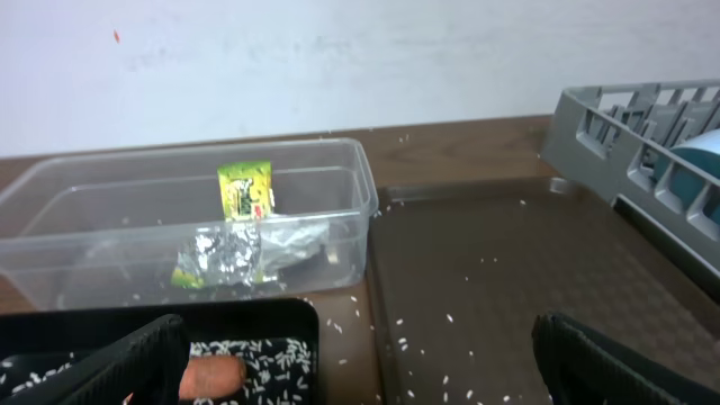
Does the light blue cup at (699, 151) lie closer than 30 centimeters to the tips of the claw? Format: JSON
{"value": false}

